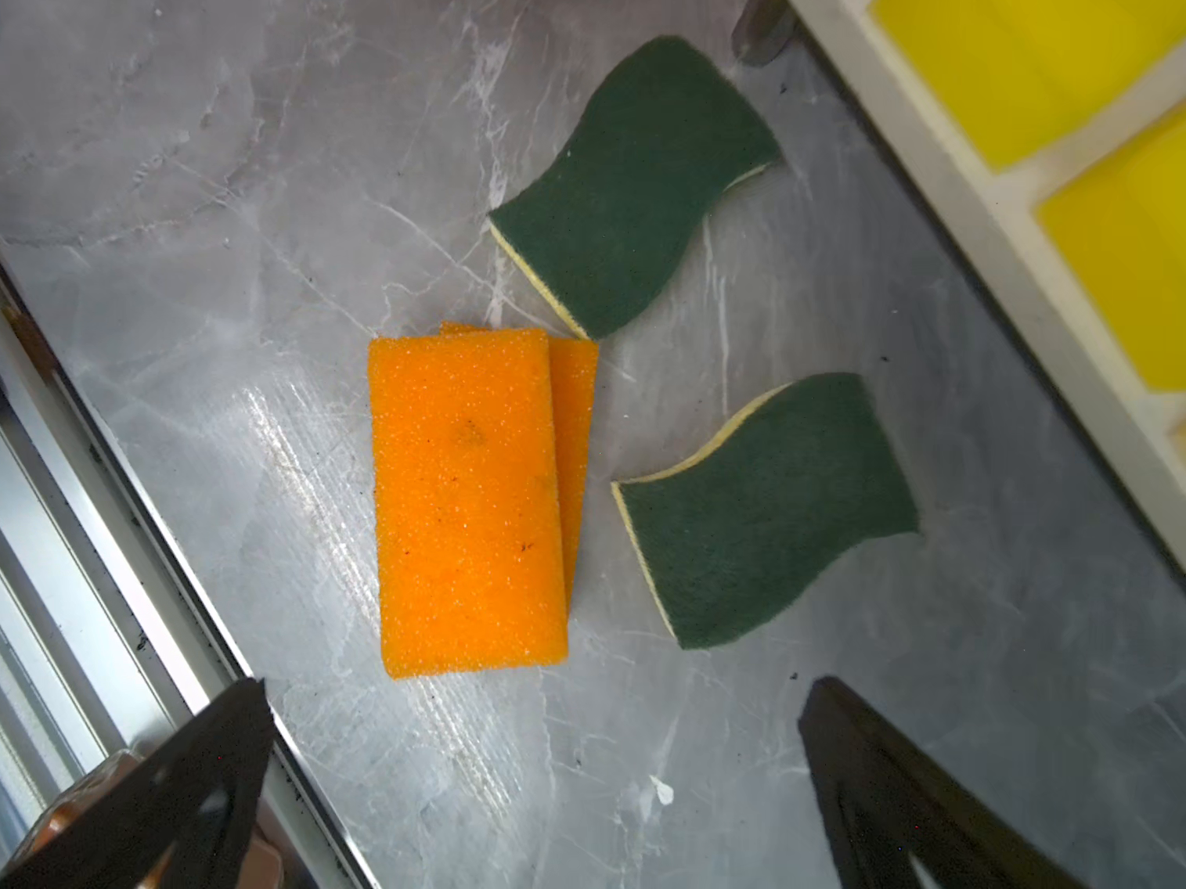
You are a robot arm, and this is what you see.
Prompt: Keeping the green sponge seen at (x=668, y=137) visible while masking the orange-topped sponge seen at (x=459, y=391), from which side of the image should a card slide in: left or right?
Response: Left.

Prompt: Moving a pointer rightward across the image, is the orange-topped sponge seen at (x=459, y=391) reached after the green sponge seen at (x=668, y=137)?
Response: No.

